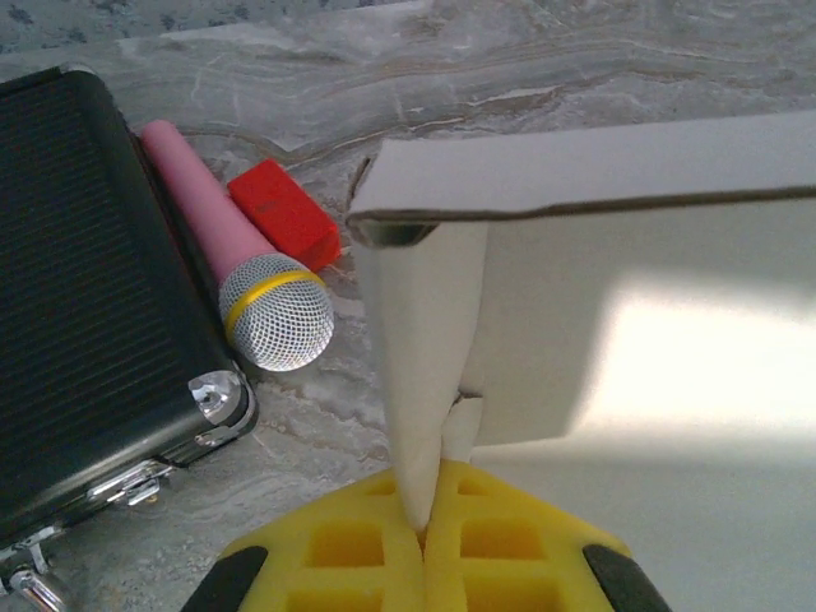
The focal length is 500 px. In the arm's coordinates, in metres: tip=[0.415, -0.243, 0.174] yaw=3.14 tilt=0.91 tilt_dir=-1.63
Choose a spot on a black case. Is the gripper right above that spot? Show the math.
Black case: at (123, 385)
Going straight down, the gripper lands at: (399, 532)
Gap right in the picture ≈ -0.106 m
Gap up in the picture ≈ 0.046 m
Picture right, in the arm's axes = (cos(yaw), sin(yaw)) = (cos(3.14), sin(3.14)) = (-1.000, 0.002)
Picture up, in the arm's axes = (-sin(yaw), cos(yaw)) = (-0.002, -1.000)
Move = gap right · picture right + gap up · picture up = -0.106 · (-1.000, 0.002) + 0.046 · (-0.002, -1.000) = (0.106, -0.046) m
Goal = tip + move = (0.415, -0.243) + (0.106, -0.046) = (0.521, -0.289) m
Distance to move = √(0.106² + (-0.046)²) = 0.116 m
Lined up (within 0.02 m)? 0.116 ≥ 0.02, so no
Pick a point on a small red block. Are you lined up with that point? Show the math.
Small red block: at (264, 191)
Going straight down, the gripper lands at: (399, 532)
Gap right in the picture ≈ -0.075 m
Gap up in the picture ≈ 0.164 m
Picture right, in the arm's axes = (cos(yaw), sin(yaw)) = (cos(3.14), sin(3.14)) = (-1.000, 0.002)
Picture up, in the arm's axes = (-sin(yaw), cos(yaw)) = (-0.002, -1.000)
Move = gap right · picture right + gap up · picture up = -0.075 · (-1.000, 0.002) + 0.164 · (-0.002, -1.000) = (0.075, -0.164) m
Goal = tip + move = (0.415, -0.243) + (0.075, -0.164) = (0.490, -0.407) m
Distance to move = √(0.075² + (-0.164)²) = 0.180 m
Lined up (within 0.02 m)? 0.180 ≥ 0.02, so no
